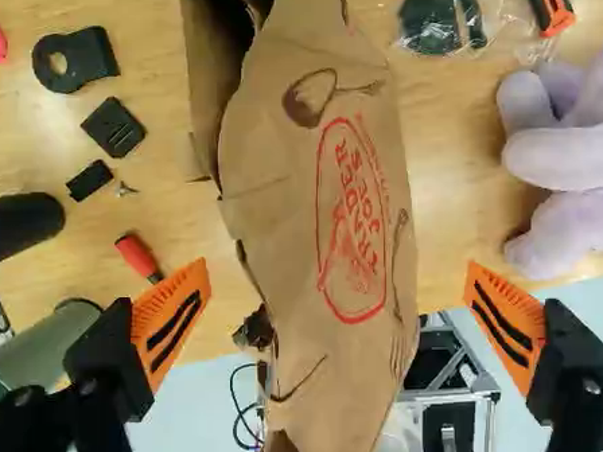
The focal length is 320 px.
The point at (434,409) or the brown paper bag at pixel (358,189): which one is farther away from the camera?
The point at (434,409) is the farther one.

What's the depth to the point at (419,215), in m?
Estimated at 0.461 m.

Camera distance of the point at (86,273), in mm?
527 mm, roughly.

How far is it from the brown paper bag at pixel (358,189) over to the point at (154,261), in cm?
34.6 cm

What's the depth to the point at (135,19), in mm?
420 mm from the camera.

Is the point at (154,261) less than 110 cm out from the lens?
Yes.

